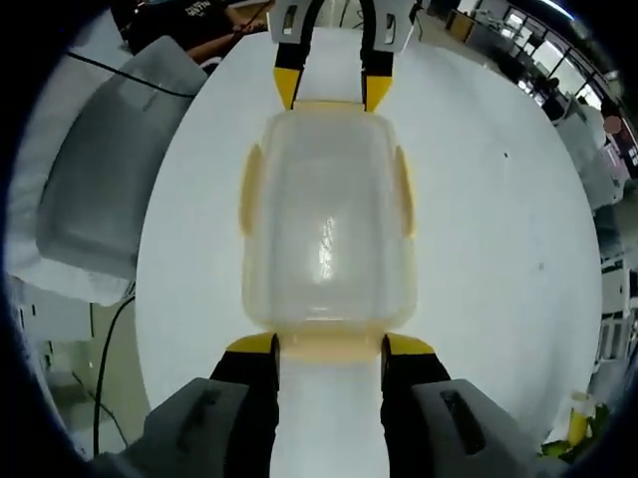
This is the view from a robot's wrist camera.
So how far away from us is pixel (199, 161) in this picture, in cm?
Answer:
About 23.5 centimetres.
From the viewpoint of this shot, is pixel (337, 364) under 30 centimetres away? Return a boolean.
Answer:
True
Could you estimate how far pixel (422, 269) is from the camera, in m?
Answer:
About 0.206 metres from the camera.
